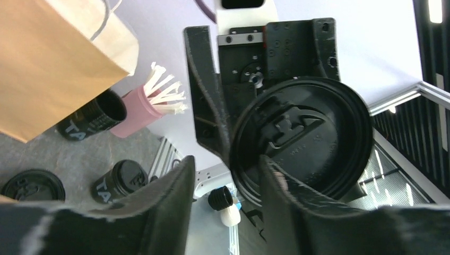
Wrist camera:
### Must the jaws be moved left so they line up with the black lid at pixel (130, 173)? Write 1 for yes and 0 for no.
1

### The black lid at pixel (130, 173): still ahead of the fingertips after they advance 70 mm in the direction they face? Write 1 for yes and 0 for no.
1

